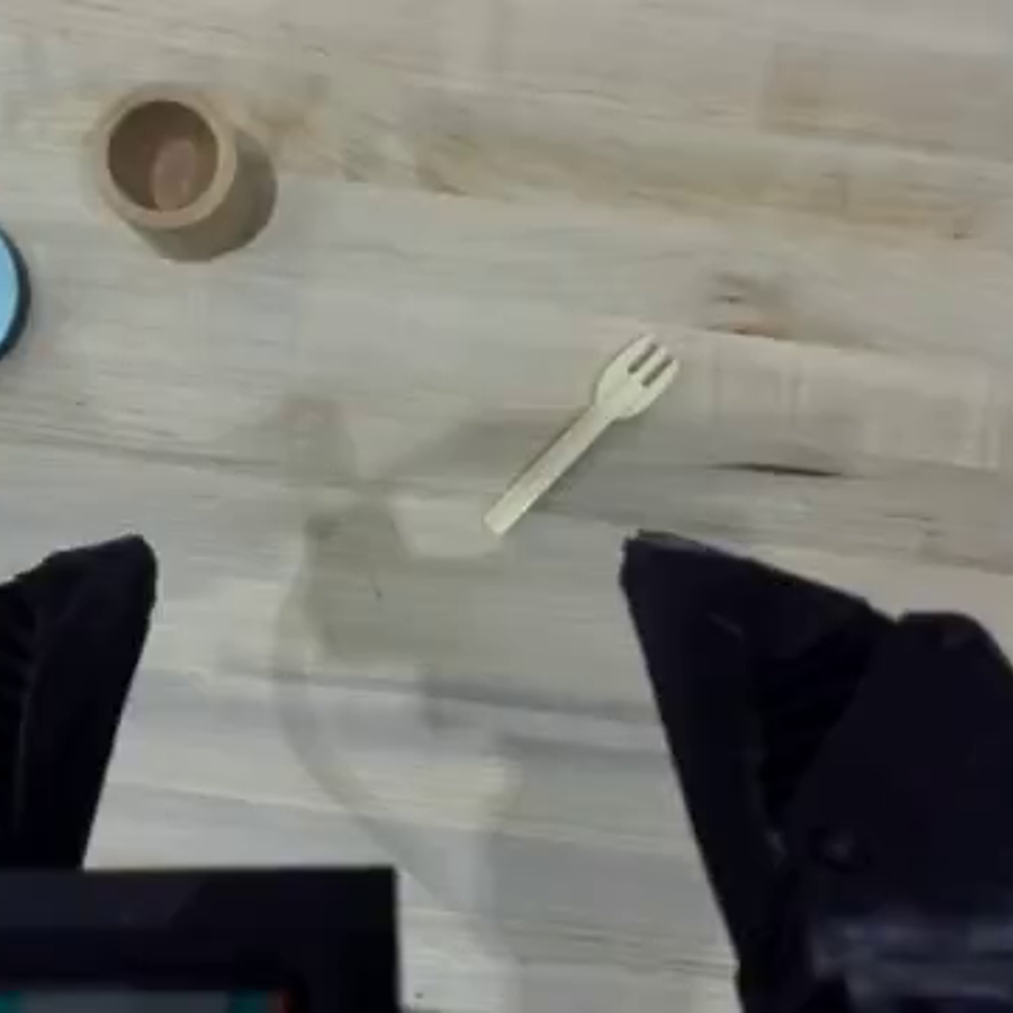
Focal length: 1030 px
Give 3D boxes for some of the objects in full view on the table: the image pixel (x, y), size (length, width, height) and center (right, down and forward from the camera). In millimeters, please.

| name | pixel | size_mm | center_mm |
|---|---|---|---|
| wooden cup | [184, 175] | [67, 56, 57] | [-133, -135, 416] |

